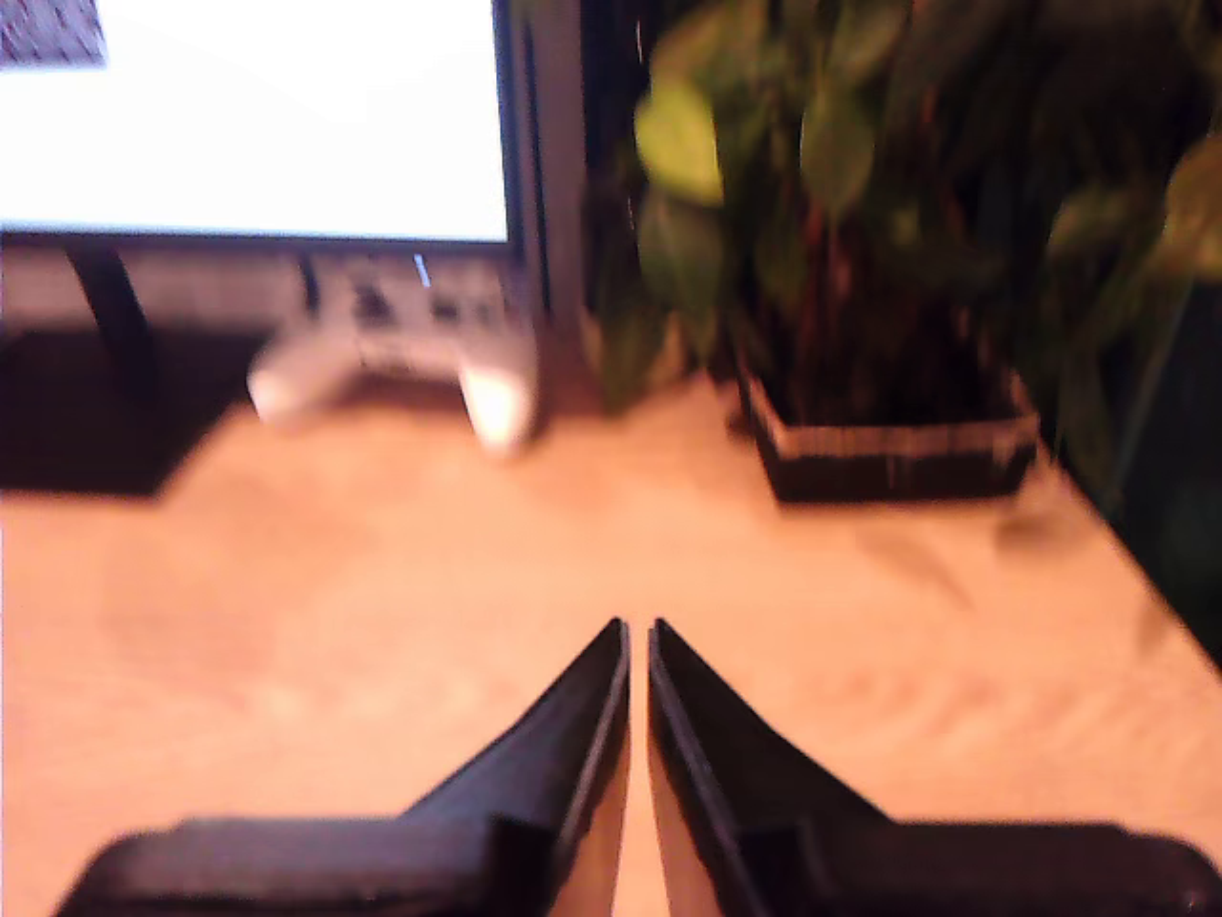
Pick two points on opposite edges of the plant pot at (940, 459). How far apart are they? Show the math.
Actual size ≈ 13.0 cm
Edges: (753, 430), (1037, 444)
Size in the image = √((1037 − 753)² + (444 − 430)²) = 284 px
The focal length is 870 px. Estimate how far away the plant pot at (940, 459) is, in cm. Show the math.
Depth = focal length × actual size / size in the image = 870 × 13.0 / 284 = 39.8 cm
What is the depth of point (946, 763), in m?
0.303
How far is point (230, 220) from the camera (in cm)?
39.0
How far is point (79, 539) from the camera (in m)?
0.405
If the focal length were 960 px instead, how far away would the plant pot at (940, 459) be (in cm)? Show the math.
Depth = focal length × actual size / size in the image = 960 × 13.0 / 284 = 43.9 cm
